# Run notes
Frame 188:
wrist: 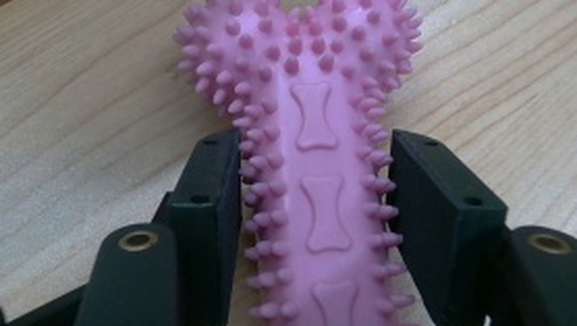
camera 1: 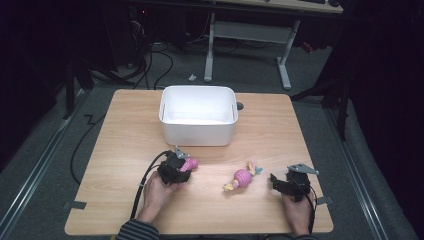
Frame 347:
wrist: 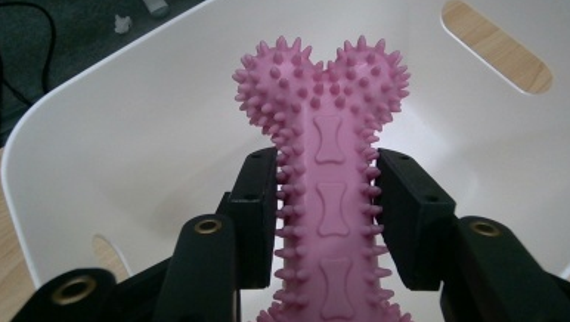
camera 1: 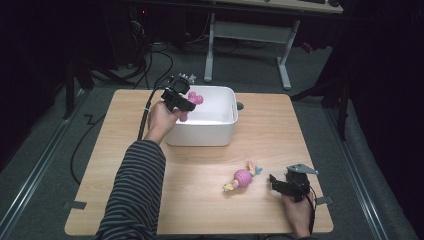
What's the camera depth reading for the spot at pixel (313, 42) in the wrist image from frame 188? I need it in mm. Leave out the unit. 88
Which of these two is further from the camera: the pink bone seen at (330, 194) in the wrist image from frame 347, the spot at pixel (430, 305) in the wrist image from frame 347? spot at pixel (430, 305) in the wrist image from frame 347
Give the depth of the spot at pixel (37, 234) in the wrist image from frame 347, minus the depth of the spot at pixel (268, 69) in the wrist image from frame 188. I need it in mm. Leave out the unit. 42
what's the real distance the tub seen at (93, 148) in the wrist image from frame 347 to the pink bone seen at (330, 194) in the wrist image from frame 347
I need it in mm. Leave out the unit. 147
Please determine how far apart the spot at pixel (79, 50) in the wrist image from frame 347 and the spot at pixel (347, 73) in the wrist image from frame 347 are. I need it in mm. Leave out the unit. 1401
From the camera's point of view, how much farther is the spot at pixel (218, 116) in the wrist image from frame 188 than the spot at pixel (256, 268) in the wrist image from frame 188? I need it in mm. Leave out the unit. 27
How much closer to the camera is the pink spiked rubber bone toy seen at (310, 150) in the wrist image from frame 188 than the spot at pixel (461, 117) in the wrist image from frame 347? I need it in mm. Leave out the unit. 165
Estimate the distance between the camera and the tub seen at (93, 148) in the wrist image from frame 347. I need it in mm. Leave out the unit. 171
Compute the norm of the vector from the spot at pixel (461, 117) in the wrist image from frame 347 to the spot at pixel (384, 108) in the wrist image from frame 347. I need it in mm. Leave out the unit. 198
